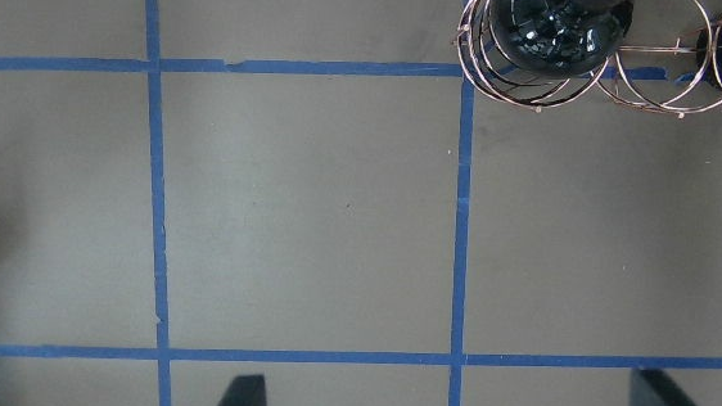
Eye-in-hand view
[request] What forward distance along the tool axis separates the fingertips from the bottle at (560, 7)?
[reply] 125mm from the fingertips.
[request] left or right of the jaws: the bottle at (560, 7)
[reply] Pretty sure it's right.
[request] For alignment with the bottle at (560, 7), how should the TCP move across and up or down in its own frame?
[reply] Move the gripper 62mm to the right and 120mm up.
